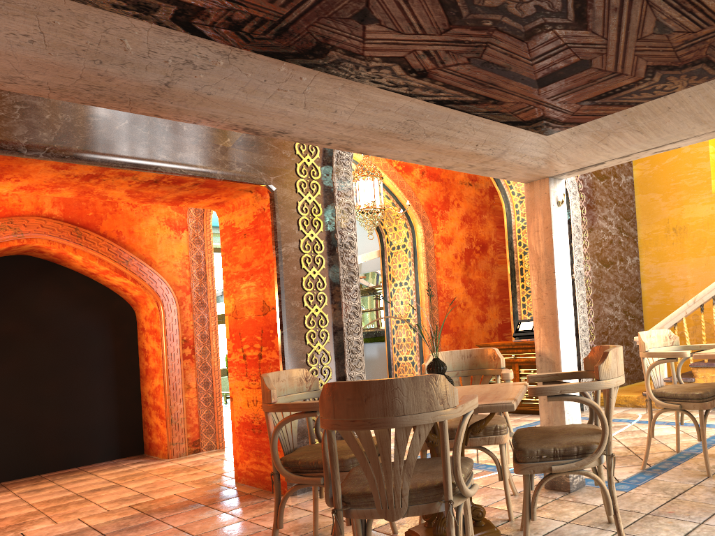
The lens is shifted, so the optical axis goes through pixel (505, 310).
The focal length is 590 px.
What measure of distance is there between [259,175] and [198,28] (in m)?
3.06

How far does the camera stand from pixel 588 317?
28.6 feet

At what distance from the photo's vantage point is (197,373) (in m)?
7.67

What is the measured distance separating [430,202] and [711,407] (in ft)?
24.0

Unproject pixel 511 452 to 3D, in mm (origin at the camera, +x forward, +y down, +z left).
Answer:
(6157, 1471, -135)

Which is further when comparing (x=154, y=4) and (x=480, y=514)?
(x=480, y=514)

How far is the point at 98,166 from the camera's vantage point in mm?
4259

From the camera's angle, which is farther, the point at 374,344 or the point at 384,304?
the point at 374,344

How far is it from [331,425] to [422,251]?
8.09 meters

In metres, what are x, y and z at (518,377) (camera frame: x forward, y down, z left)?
(8.58, 0.96, -0.27)

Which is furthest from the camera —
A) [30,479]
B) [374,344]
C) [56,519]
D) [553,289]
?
[374,344]

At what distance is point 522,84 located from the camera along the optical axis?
3.01m

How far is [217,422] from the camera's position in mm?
7776

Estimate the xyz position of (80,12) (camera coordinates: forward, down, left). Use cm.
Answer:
(203, -102, 145)

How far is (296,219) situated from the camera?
5.35 meters

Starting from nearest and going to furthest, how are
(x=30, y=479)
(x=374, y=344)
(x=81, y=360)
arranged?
(x=30, y=479), (x=81, y=360), (x=374, y=344)

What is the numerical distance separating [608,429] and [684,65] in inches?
75.3

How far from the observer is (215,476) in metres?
6.21

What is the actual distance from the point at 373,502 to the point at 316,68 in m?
1.95

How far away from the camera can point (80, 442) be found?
738 centimetres

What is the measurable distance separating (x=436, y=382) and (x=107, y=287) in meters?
7.01

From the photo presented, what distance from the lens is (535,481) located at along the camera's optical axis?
5.01m

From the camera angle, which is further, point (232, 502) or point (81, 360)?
point (81, 360)
